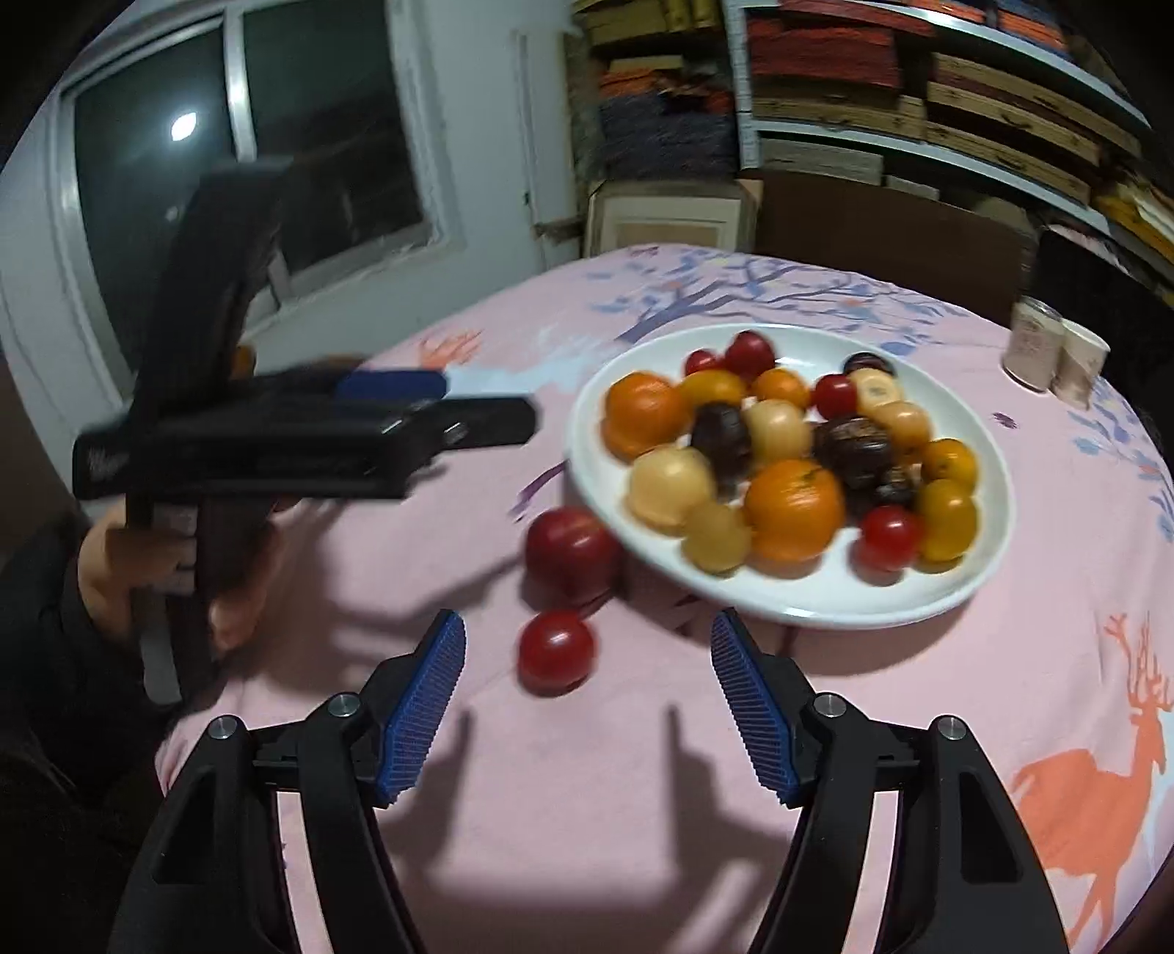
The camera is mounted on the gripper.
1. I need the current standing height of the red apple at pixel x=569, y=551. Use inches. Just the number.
1.3
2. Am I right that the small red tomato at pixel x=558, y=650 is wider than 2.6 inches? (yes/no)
No
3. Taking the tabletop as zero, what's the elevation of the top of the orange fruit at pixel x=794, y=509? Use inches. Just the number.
1.8
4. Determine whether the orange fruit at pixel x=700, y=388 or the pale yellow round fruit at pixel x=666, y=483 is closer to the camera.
pale yellow round fruit
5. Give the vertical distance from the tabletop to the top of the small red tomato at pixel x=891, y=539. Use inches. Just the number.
1.3
